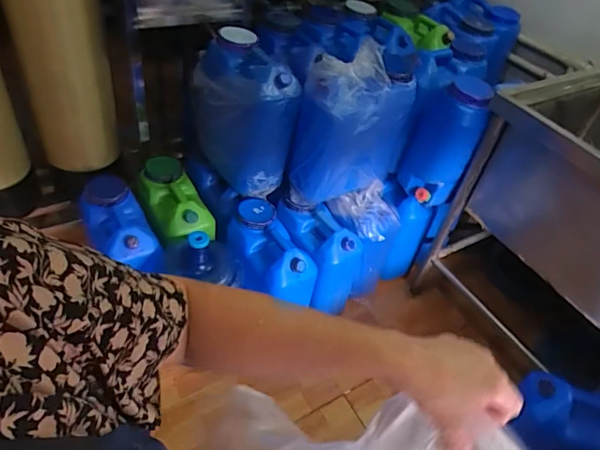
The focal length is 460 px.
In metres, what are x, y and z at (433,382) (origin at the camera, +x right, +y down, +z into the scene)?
(0.110, 0.130, 0.381)

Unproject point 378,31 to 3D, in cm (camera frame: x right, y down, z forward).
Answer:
(29.1, -71.4, 171.5)

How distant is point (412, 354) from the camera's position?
0.392 m

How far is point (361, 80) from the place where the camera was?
1311mm

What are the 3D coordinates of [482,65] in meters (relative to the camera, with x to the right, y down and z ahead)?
(0.618, -0.541, 1.575)

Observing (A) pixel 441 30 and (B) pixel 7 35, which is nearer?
(B) pixel 7 35

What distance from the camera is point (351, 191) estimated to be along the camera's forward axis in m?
1.629

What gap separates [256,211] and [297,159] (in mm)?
218

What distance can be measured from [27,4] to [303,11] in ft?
2.901

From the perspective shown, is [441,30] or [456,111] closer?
[456,111]

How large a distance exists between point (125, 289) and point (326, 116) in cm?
107.4

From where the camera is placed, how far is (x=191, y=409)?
613 mm

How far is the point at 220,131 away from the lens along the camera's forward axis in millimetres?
1458

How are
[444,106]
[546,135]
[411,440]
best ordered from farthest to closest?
[444,106]
[546,135]
[411,440]

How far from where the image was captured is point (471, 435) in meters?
0.410

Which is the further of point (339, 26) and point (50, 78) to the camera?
point (339, 26)

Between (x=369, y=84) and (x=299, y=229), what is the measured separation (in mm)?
527

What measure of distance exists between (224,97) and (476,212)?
90.6cm

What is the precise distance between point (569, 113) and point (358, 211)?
748 millimetres

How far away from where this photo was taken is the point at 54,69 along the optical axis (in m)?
1.370

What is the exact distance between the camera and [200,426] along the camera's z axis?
23.27 inches

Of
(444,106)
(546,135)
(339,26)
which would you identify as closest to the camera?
(546,135)

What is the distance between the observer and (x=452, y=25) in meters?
1.883
